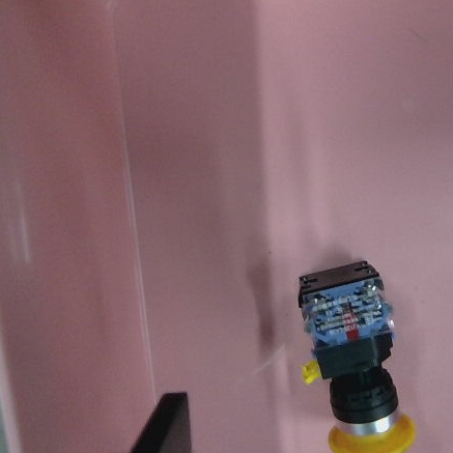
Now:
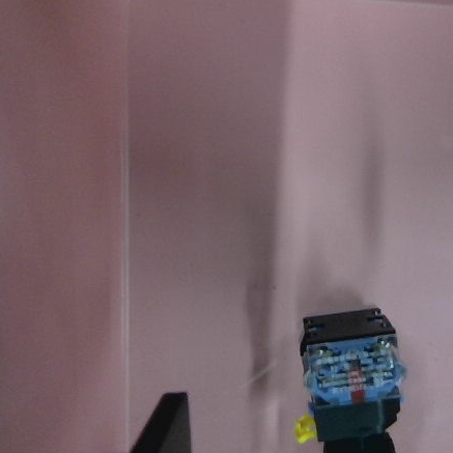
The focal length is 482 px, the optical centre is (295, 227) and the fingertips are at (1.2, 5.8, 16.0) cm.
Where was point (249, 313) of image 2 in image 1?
[251, 283]
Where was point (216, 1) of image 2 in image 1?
[187, 3]
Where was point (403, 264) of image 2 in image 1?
[383, 219]
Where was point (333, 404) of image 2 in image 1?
[332, 345]
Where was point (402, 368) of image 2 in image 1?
[389, 306]
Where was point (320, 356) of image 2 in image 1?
[315, 303]
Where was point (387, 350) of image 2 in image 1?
[374, 292]
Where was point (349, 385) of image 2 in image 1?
[344, 326]
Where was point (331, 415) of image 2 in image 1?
[331, 354]
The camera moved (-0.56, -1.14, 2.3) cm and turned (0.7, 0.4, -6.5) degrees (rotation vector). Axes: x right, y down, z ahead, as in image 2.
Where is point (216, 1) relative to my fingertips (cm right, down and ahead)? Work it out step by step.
Same point in image 1: (187, 3)
Lens distortion: small
Corrected for the turn = (187, 3) rotated by (-0.7, -0.4, 6.5) degrees = (210, -1)
Shift in x = 210 − 216 = -6 px, too small to triangulate
Depth ≈ 17.4 cm
Right of the camera = (x − centre x) × depth / focal length = (216 − 295) × 17.4 / 482 = -2.9 cm
Down from the camera = (y − centre y) × depth / focal length = (1 − 227) × 17.4 / 482 = -8.2 cm
From the fingertips = (right, down, depth) − fingertips = (-2.9, -8.2, 17.4) − (1.2, 5.8, 16.0) = (-4.1, -14.0, 1.4) cm
Between the fingers? no
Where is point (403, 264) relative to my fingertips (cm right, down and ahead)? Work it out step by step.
Same point in image 1: (383, 219)
Lens distortion: small
Corrected for the turn = (383, 219) rotated by (-0.7, -0.4, 6.5) degrees = (380, 235)
Shift in y = 235 − 264 = -29 px
Pixels from centre = 235 − 227 = 8 px
Depth = (focal length × move down − pixels from centre × move ahead) / shift = (482 × (-1.14) − 8 × 2.3) / (-29) = (-549.48 − 18.4) / (-29) = -567.88 / (-29) = 19.6 cm
Right of the camera = (x − centre x) × depth / focal length = (403 − 295) × 19.6 / 482 = 4.4 cm
Down from the camera = (y − centre y) × depth / focal length = (264 − 227) × 19.6 / 482 = 1.5 cm
From the fingertips = (right, down, depth) − fingertips = (4.4, 1.5, 19.6) − (1.2, 5.8, 16.0) = (3.2, -4.3, 3.6) cm
Between the fingers? no
